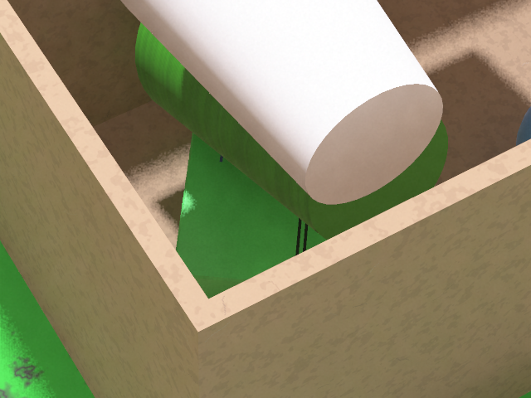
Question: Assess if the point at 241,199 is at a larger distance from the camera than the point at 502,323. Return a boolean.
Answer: True

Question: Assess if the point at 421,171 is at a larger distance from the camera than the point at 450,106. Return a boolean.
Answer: False

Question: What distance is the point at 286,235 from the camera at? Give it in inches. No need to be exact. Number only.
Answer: 23

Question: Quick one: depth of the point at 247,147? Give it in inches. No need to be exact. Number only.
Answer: 21

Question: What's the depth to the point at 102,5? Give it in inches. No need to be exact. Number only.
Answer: 24

